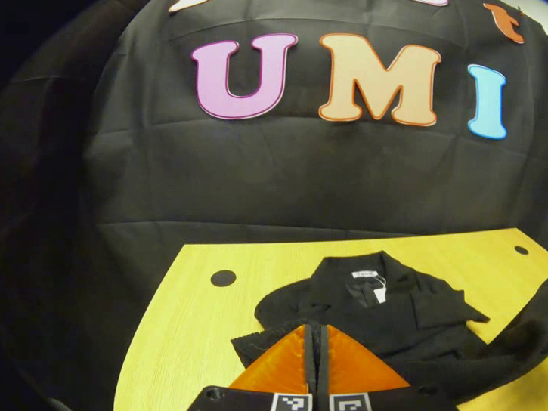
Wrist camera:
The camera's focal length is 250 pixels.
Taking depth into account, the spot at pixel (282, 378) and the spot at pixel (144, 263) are 83.1 centimeters apart.
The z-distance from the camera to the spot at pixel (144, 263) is 74.5 centimeters.
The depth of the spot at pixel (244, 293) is 39.0 centimeters.
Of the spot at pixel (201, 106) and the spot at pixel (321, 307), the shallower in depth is the spot at pixel (321, 307).
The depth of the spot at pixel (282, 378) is 7.5 centimeters.
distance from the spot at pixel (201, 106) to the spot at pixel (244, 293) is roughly 58.3 centimeters
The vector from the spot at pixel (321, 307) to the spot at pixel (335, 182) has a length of 40.0 centimeters.
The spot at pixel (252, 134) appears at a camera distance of 63.4 centimeters.
